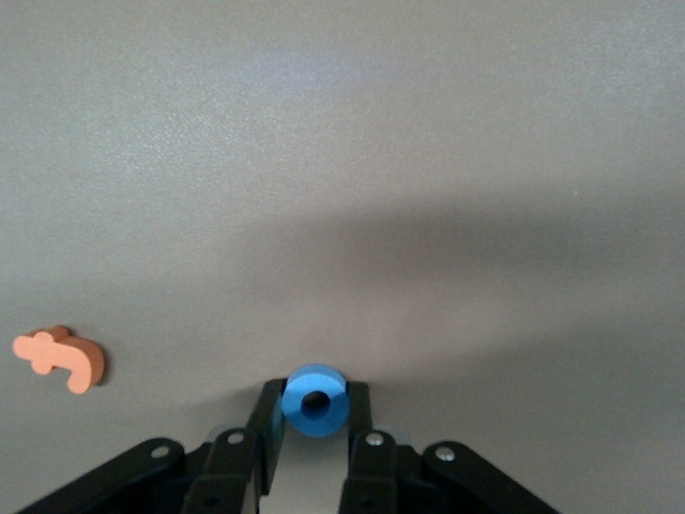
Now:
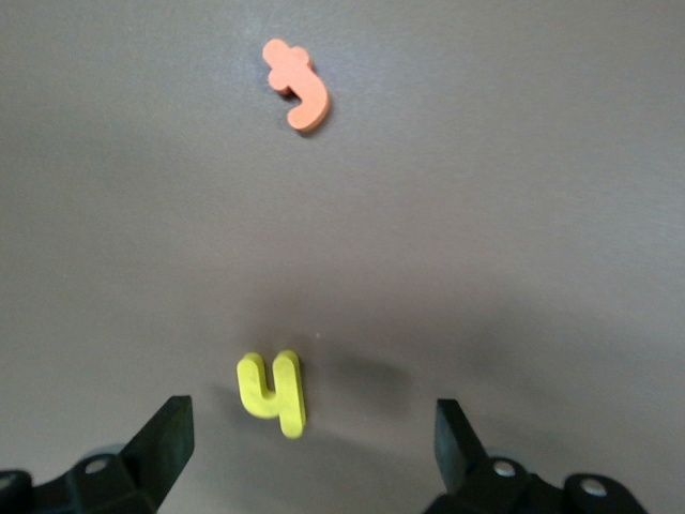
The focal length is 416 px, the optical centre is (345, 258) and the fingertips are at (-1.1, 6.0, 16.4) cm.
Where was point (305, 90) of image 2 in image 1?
[69, 361]
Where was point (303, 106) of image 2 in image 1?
[75, 375]
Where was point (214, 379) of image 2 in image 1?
out of view
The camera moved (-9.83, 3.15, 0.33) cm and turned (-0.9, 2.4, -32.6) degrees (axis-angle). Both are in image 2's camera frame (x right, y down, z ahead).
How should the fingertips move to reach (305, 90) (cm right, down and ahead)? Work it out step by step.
Same point in image 1: (69, 361)
Lens distortion: small
With the camera's turn undone = (69, 361) rotated by (0.9, -2.4, 32.6) degrees = (33, 183)
Parallax in x = 33 − 305 = -272 px
Pixels from centre = 33 − 345 = -312 px
Depth = (focal length × move right − pixels from centre × move ahead) / parallax = (416 × (-9.83) − (-312) × 0.33) / (-272) = (-4089.28 − (-102.96)) / (-272) = -3986.32 / (-272) = 14.7 cm
Right of the camera = (x − centre x) × depth / focal length = (305 − 345) × 14.7 / 416 = -1.4 cm
Down from the camera = (y − centre y) × depth / focal length = (90 − 258) × 14.7 / 416 = -5.9 cm
From the fingertips = (right, down, depth) − fingertips = (-1.4, -5.9, 14.7) − (-1.1, 6.0, 16.4) = (-0.3, -11.9, -1.7) cm
Would closing now pinch that exact spot? no
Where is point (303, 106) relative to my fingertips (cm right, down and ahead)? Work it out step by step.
Same point in image 1: (75, 375)
Lens distortion: small
With the camera's turn undone = (75, 375) rotated by (0.9, -2.4, 32.6) degrees = (31, 199)
Parallax in x = 31 − 303 = -272 px
Pixels from centre = 31 − 345 = -314 px
Depth = (focal length × move right − pixels from centre × move ahead) / parallax = (416 × (-9.83) − (-314) × 0.33) / (-272) = (-4089.28 − (-103.62)) / (-272) = -3985.66 / (-272) = 14.7 cm
Right of the camera = (x − centre x) × depth / focal length = (303 − 345) × 14.7 / 416 = -1.5 cm
Down from the camera = (y − centre y) × depth / focal length = (106 − 258) × 14.7 / 416 = -5.4 cm
From the fingertips = (right, down, depth) − fingertips = (-1.5, -5.4, 14.7) − (-1.1, 6.0, 16.4) = (-0.4, -11.4, -1.7) cm
Would closing now pinch that exact spot? no
